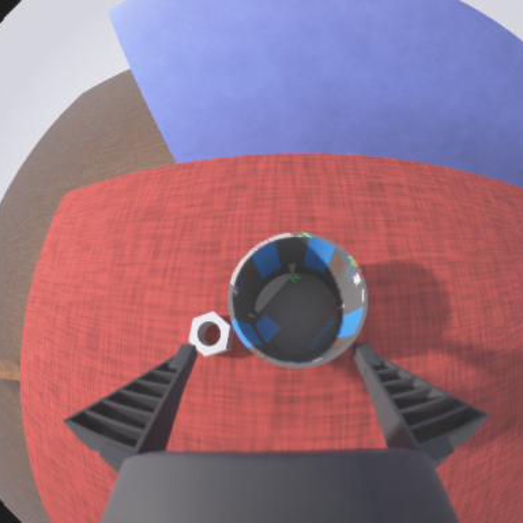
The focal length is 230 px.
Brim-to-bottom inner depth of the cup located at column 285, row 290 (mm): 46 millimeters
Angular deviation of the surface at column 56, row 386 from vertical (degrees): 90 degrees
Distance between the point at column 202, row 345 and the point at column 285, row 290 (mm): 66 millimeters
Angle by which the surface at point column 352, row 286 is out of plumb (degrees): 3 degrees
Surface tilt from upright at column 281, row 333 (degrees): 90 degrees
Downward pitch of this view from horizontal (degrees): 66 degrees
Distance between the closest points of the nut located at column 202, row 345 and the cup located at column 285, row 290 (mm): 11 millimeters
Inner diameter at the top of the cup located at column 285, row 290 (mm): 62 millimeters
